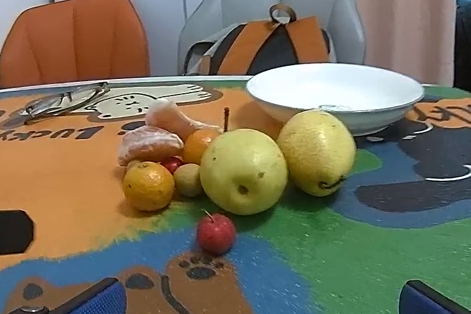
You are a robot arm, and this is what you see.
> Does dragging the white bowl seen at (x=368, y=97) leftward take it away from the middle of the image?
No
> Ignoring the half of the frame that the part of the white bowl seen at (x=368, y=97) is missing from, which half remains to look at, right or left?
Right
